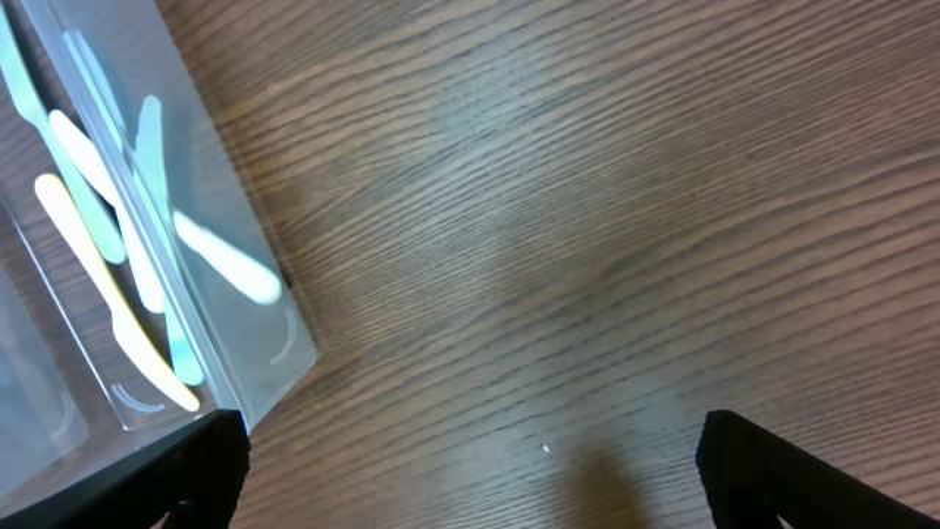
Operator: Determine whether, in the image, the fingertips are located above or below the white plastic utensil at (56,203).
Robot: below
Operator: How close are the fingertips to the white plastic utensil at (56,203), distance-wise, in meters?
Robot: around 0.335 m
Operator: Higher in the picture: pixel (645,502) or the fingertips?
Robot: the fingertips
